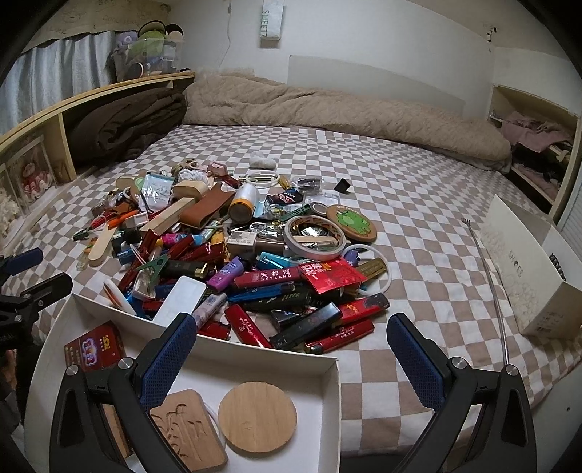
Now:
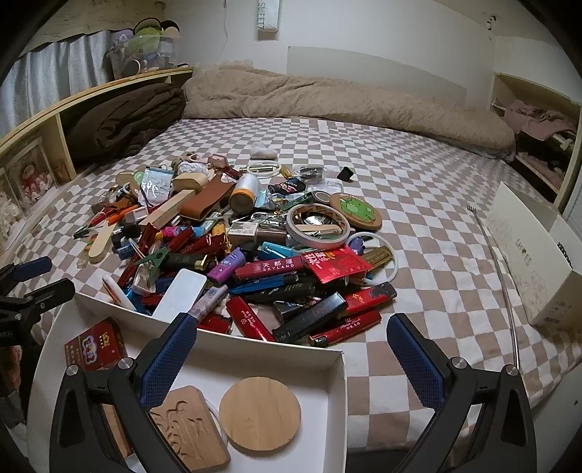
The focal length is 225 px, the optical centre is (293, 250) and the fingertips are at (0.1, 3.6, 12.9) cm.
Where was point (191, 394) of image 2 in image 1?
[191, 397]
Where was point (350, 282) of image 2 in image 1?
[345, 293]
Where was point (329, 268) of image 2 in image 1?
[325, 279]
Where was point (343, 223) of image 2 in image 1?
[339, 235]
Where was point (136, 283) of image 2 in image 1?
[136, 289]
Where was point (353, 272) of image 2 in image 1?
[348, 283]
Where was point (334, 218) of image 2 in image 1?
[330, 230]
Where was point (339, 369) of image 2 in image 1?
[334, 376]
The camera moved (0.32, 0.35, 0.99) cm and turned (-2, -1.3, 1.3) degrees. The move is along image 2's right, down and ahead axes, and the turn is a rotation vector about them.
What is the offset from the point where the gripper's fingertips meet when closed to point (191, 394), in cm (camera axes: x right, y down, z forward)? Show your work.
Same point in image 1: (191, 397)
Lens distortion: significant, but it mostly cancels in the depth
Without the rotation = (191, 397) rotated by (2, 1.3, -1.3) degrees = (202, 387)
Shift in x = 202 - 191 = 11 px
Pixels from centre = 202 - 293 = -91 px
Depth = (focal length * move right - pixels from centre * move ahead) / shift = (225 * 0.32 - (-91) * 0.99) / 11 = (72 - (-90.09)) / 11 = 162.09 / 11 = 14.7 cm
Right of the camera ≈ -8.6 cm
Down from the camera ≈ 12.1 cm
Offset = (right, down, depth) - fingertips = (-8.6, 12.1, 14.7) - (0.1, 3.6, 12.9) = (-8.7, 8.5, 1.8) cm
Between the fingers? no
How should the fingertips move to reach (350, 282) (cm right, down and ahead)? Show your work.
Same point in image 1: (345, 293)
Lens distortion: small
Without the rotation = (345, 293) rotated by (2, 1.3, -1.3) degrees = (351, 284)
Shift in y = 284 - 282 = 2 px, too small to triangulate
Estimated depth ≈ 24.8 cm
Right of the camera ≈ 6.5 cm
Down from the camera ≈ 3.6 cm
Offset = (right, down, depth) - fingertips = (6.5, 3.6, 24.8) - (0.1, 3.6, 12.9) = (6.4, 0.0, 11.9) cm
Between the fingers? no
